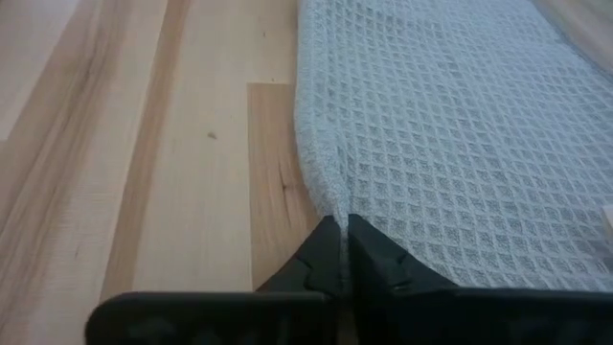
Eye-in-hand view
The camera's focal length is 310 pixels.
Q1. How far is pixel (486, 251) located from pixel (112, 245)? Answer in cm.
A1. 12.3cm

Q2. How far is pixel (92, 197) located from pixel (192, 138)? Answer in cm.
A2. 3.9cm

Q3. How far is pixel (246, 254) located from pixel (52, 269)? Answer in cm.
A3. 5.5cm

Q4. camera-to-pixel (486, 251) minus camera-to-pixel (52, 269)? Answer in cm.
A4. 2.5cm

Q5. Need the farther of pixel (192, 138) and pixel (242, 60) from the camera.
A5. pixel (242, 60)

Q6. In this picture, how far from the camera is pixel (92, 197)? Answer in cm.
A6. 9.8cm

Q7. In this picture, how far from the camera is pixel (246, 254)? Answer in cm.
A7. 9.2cm

